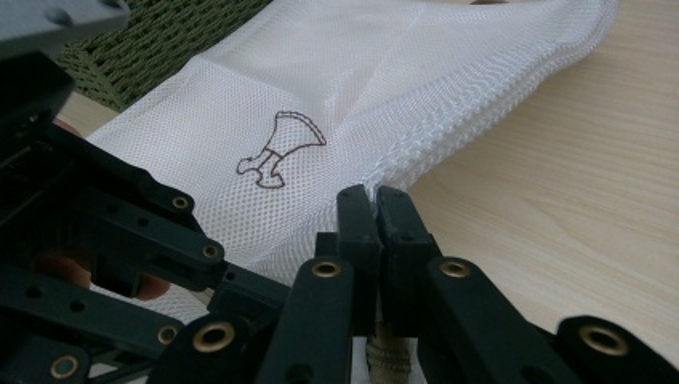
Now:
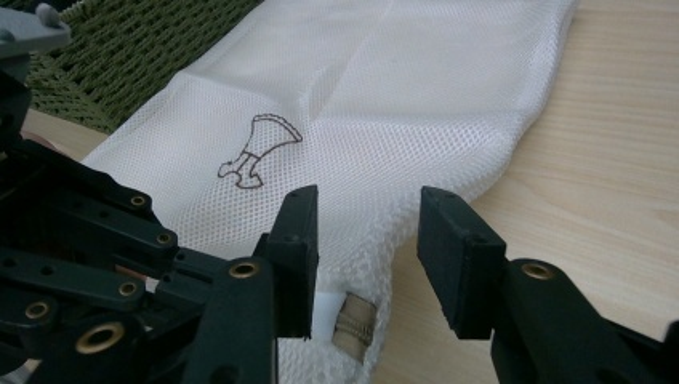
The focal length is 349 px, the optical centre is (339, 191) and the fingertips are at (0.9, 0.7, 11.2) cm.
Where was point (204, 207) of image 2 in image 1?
[221, 204]
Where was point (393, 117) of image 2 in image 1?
[421, 129]
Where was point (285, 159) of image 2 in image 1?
[309, 161]
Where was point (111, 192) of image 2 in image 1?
[150, 193]
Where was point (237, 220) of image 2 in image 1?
[256, 220]
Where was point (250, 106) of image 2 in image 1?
[273, 101]
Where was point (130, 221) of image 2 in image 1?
[172, 230]
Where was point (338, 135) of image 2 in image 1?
[364, 141]
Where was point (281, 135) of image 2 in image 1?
[306, 135]
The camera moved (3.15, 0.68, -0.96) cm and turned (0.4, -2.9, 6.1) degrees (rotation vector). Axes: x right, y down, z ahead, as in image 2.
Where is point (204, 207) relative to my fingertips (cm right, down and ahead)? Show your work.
Match in image 1: (221, 204)
Lens distortion: small
Corrected for the turn = (221, 204) rotated by (-0.4, 2.9, -6.1) degrees = (242, 218)
Parallax in x = 242 - 204 = 38 px
Pixels from centre = 242 - 339 = -97 px
Depth = (focal length × move right - pixels from centre × move ahead) / parallax = (349 × 3.15 - (-97) × (-0.96)) / 38 = (1099.35 - 93.12) / 38 = 1006.23 / 38 = 26.5 cm
Right of the camera = (x - centre x) × depth / focal length = (204 - 339) × 26.5 / 349 = -10.3 cm
Down from the camera = (y - centre y) × depth / focal length = (207 - 191) × 26.5 / 349 = 1.2 cm
From the fingertips = (right, down, depth) - fingertips = (-10.3, 1.2, 26.5) - (0.9, 0.7, 11.2) = (-11.2, 0.5, 15.3) cm
Between the fingers? no
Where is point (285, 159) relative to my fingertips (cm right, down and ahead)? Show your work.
Match in image 1: (309, 161)
Lens distortion: small
Corrected for the turn = (309, 161) rotated by (-0.4, 2.9, -6.1) degrees = (324, 166)
Parallax in x = 324 - 285 = 39 px
Pixels from centre = 324 - 339 = -15 px
Depth = (focal length × move right - pixels from centre × move ahead) / parallax = (349 × 3.15 - (-15) × (-0.96)) / 39 = (1099.35 - 14.4) / 39 = 1084.95 / 39 = 27.8 cm
Right of the camera = (x - centre x) × depth / focal length = (285 - 339) × 27.8 / 349 = -4.3 cm
Down from the camera = (y - centre y) × depth / focal length = (159 - 191) × 27.8 / 349 = -2.5 cm
From the fingertips = (right, down, depth) - fingertips = (-4.3, -2.5, 27.8) - (0.9, 0.7, 11.2) = (-5.2, -3.2, 16.6) cm
Between the fingers? no
